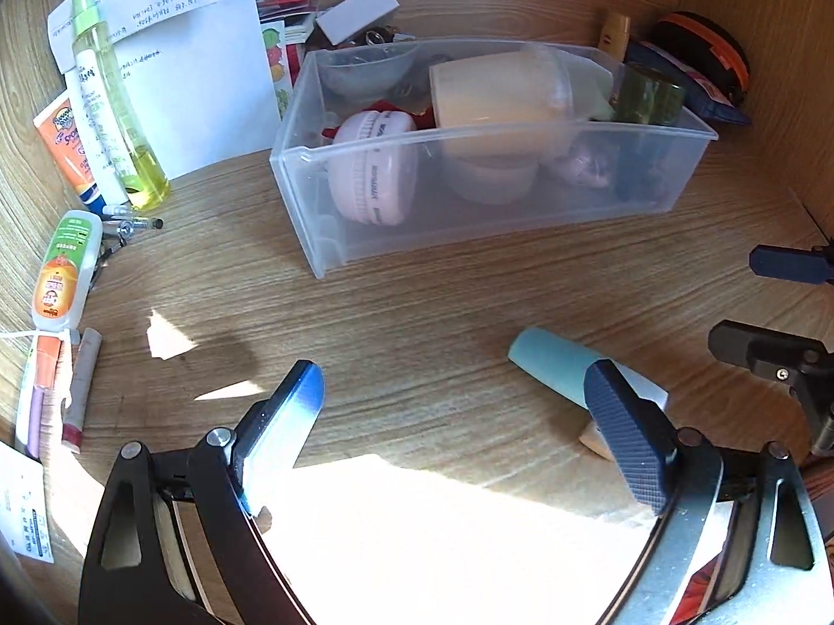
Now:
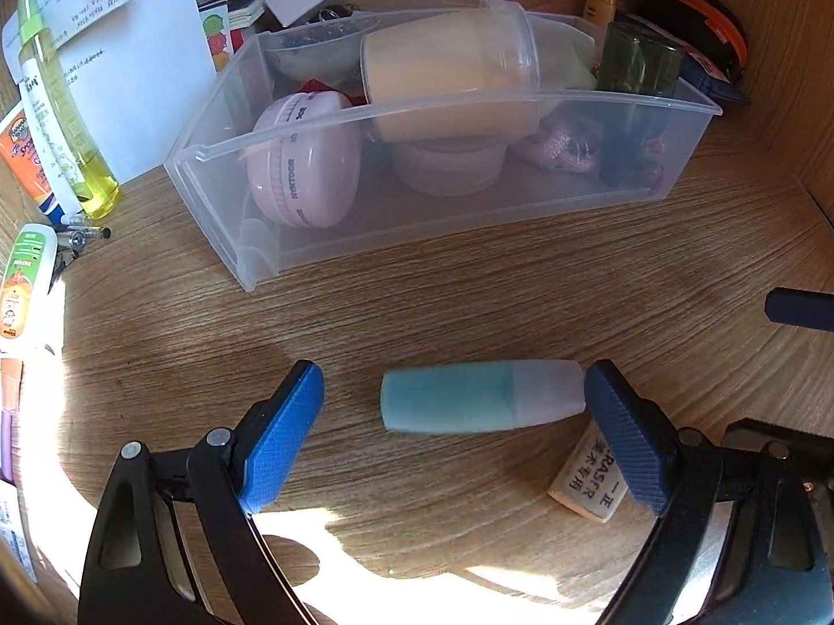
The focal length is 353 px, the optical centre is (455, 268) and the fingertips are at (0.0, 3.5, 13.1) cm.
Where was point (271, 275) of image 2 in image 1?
[339, 264]
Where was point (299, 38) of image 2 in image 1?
[349, 57]
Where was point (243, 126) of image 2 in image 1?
[305, 133]
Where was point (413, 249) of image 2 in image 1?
[464, 247]
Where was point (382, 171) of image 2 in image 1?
[435, 180]
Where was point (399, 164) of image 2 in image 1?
[449, 175]
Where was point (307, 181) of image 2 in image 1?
[386, 185]
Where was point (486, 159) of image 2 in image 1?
[523, 175]
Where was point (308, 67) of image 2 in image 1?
[355, 84]
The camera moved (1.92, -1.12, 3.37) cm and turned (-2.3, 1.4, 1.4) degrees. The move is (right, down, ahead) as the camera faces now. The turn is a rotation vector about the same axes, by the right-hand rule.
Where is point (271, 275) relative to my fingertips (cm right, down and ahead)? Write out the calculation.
Match in image 1: (339, 264)
Lens distortion: too large to triangulate
Depth ≈ 14.9 cm
Right of the camera ≈ -8.6 cm
Down from the camera ≈ 0.3 cm
From the fingertips = (right, down, depth) - fingertips = (-8.6, 0.3, 14.9) - (0.0, 3.5, 13.1) = (-8.6, -3.2, 1.8) cm
Would closing now pinch that exact spot? no
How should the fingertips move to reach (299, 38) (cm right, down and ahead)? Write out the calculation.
Match in image 1: (349, 57)
Lens distortion: too large to triangulate
Depth ≈ 18.6 cm
Right of the camera ≈ -10.7 cm
Down from the camera ≈ -15.7 cm
From the fingertips = (right, down, depth) - fingertips = (-10.7, -15.7, 18.6) - (0.0, 3.5, 13.1) = (-10.7, -19.2, 5.5) cm
Would closing now pinch that exact spot? no
